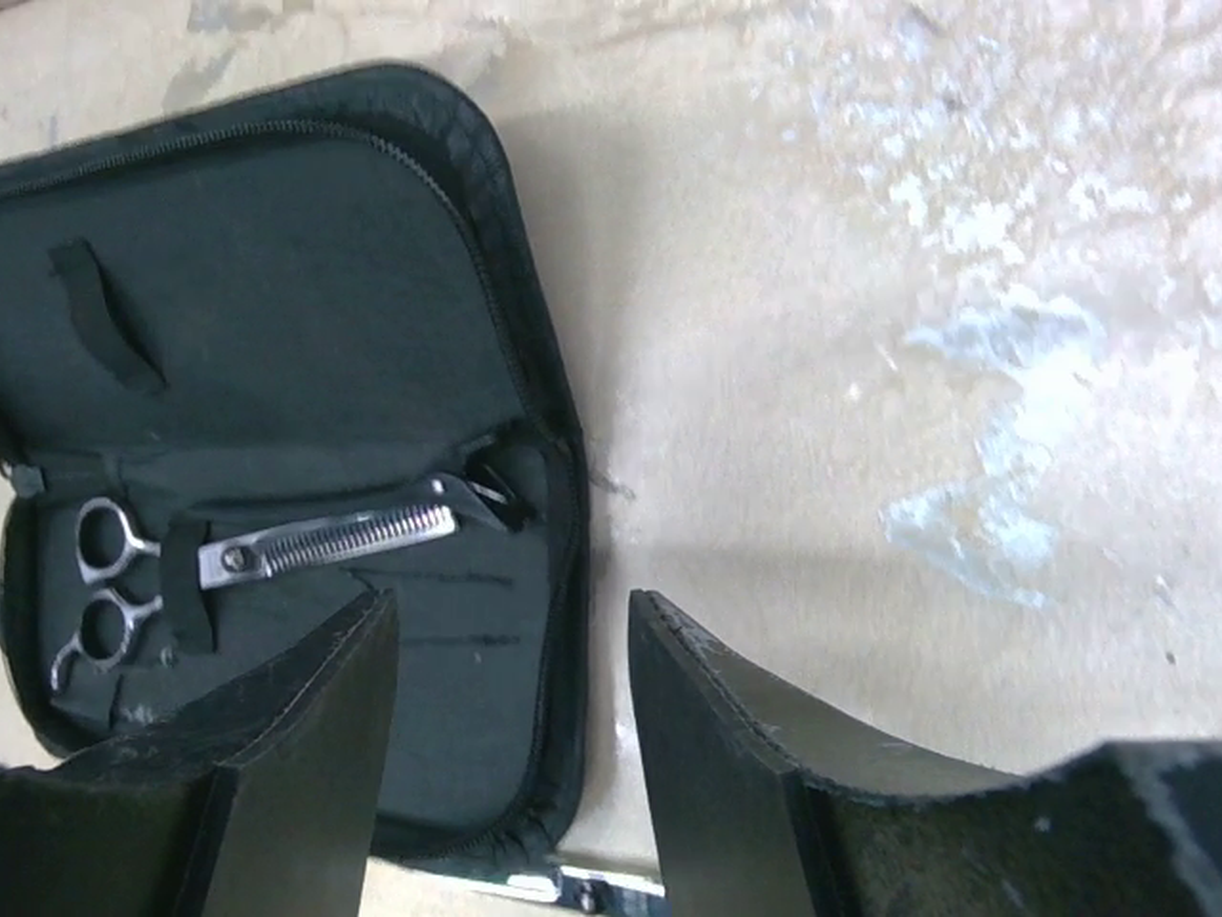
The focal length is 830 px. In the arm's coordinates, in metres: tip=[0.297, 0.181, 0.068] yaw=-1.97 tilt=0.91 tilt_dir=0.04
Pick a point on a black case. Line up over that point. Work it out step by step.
Black case: pixel (220, 314)
Spot straight below the gripper: (623, 576)
Gap right in the image ≈ -0.097 m
Gap up in the image ≈ 0.065 m
Image right, in the arm's axes = (cos(yaw), sin(yaw)) = (cos(-1.97), sin(-1.97)) = (-0.389, -0.921)
Image up, in the arm's axes = (-sin(yaw), cos(yaw)) = (0.921, -0.389)
Move = gap right × image right + gap up × image up = -0.097 × (-0.389, -0.921) + 0.065 × (0.921, -0.389) = (0.098, 0.064) m
Target = tip + move = (0.297, 0.181) + (0.098, 0.064) = (0.395, 0.245) m
Distance to move = √(0.098² + 0.064²) = 0.117 m
Lined up to begin with (within 0.02 m)? 0.117 ≥ 0.02, so no
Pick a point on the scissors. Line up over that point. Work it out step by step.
Scissors: pixel (249, 558)
Spot straight below the gripper: (623, 576)
Gap right in the image ≈ -0.107 m
Gap up in the image ≈ -0.001 m
Image right, in the arm's axes = (cos(yaw), sin(yaw)) = (cos(-1.97), sin(-1.97)) = (-0.389, -0.921)
Image up, in the arm's axes = (-sin(yaw), cos(yaw)) = (0.921, -0.389)
Move = gap right × image right + gap up × image up = -0.107 × (-0.389, -0.921) + (-0.001) × (0.921, -0.389) = (0.041, 0.099) m
Target = tip + move = (0.297, 0.181) + (0.041, 0.099) = (0.338, 0.280) m
Distance to move = √(0.041² + 0.099²) = 0.107 m
Lined up to begin with (within 0.02 m)? 0.107 ≥ 0.02, so no
